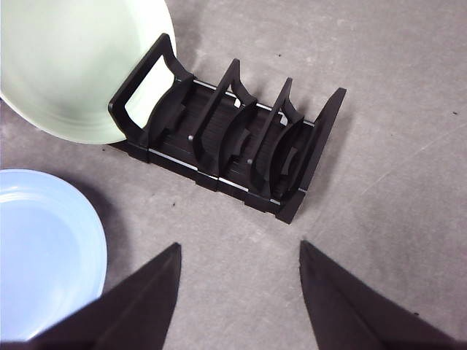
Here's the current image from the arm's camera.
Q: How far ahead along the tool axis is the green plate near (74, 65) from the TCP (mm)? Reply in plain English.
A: In the pointing direction, the distance still to close between the jaws and the green plate near (74, 65) is 232 mm.
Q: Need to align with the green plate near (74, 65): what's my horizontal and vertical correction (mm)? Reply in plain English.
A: Lining the jaws up with the green plate near (74, 65) requires a translation of 160 mm left and 54 mm up.
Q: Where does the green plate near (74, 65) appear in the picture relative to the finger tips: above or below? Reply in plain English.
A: In the picture, the green plate near (74, 65) is above the finger tips.
